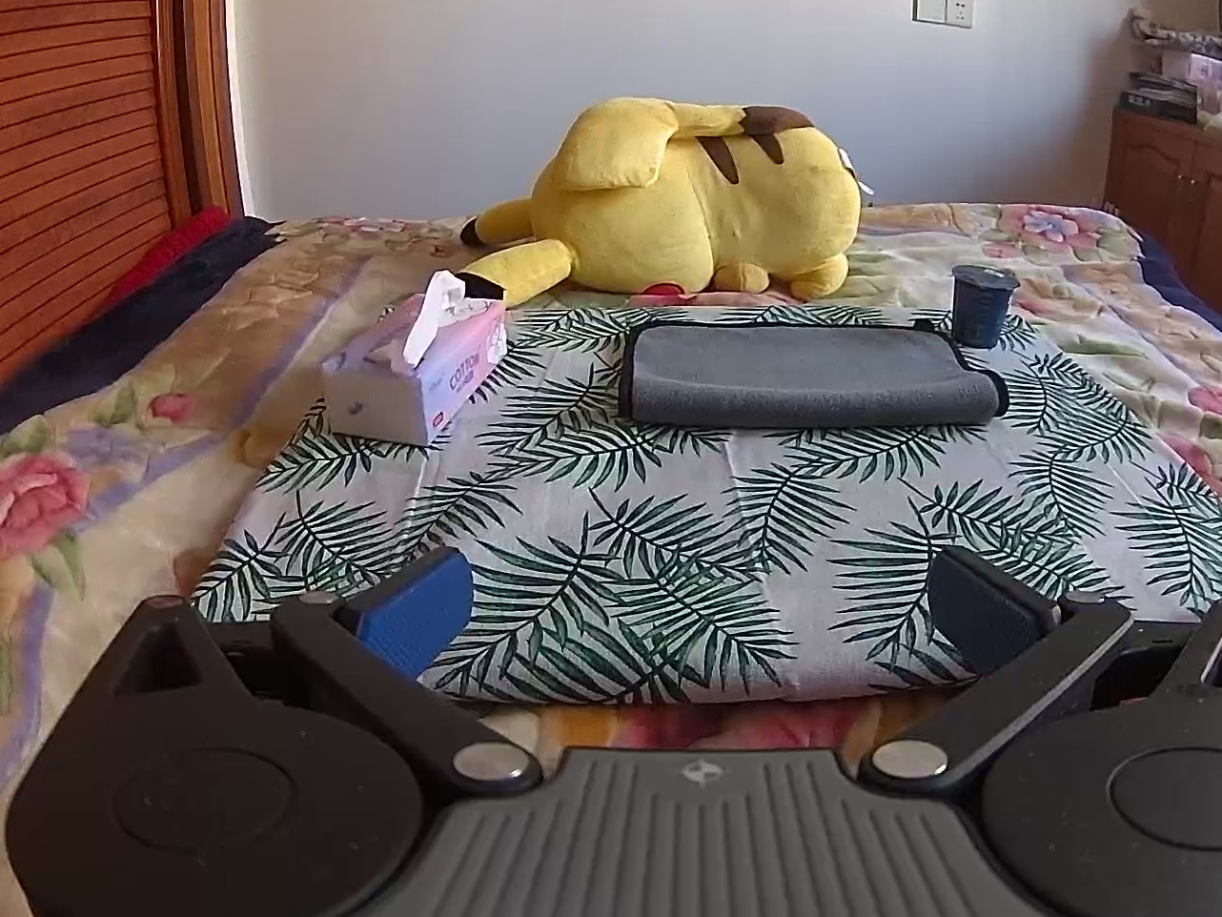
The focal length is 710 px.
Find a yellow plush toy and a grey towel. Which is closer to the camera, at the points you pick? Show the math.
Yellow plush toy: at (733, 199), depth ≈ 77.7 cm
Grey towel: at (881, 388), depth ≈ 51.9 cm
Comparison: 51.9 < 77.7
Closer to the camera: grey towel
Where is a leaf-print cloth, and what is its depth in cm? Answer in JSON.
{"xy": [642, 560], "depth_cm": 37.2}
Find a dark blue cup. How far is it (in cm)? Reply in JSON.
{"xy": [982, 290], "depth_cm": 62.1}
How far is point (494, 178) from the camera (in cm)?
171.9
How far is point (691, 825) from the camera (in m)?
0.05
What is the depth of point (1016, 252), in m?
1.00
